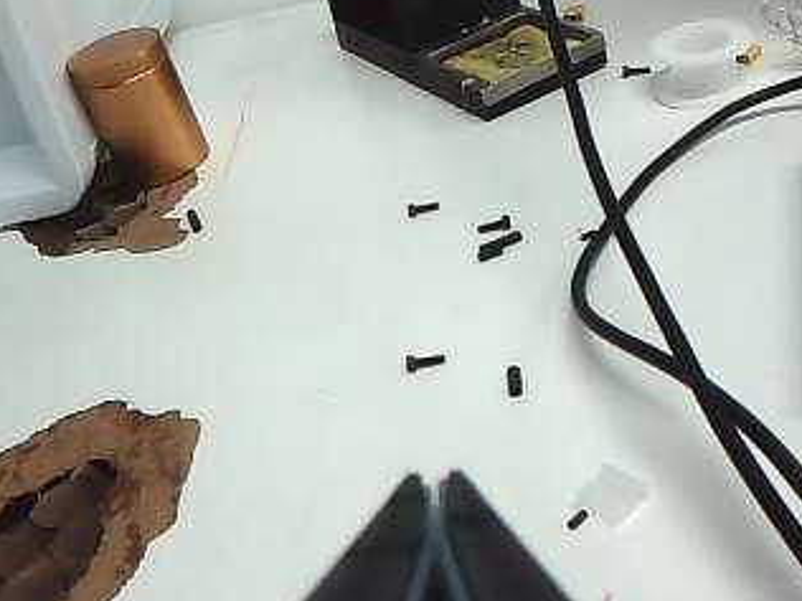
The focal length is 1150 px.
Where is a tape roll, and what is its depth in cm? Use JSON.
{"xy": [694, 51], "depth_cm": 51.0}
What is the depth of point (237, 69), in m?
0.675
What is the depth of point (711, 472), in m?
0.318
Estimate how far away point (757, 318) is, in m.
0.373
